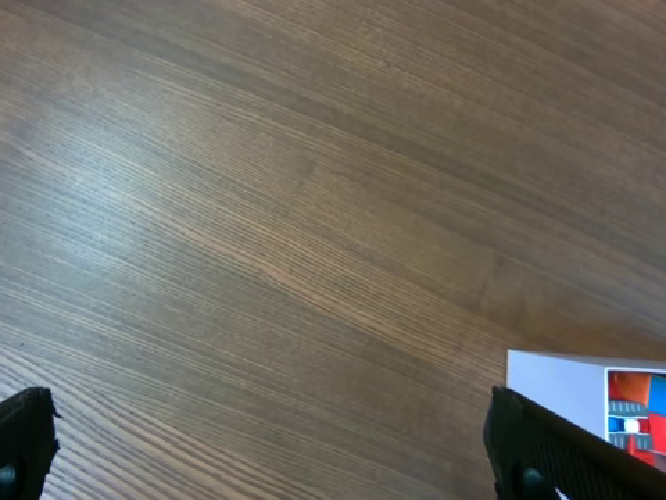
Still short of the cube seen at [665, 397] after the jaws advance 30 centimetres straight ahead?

no

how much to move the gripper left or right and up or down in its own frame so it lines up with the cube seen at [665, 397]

You'd move 25.7 centimetres right and 14.2 centimetres down.

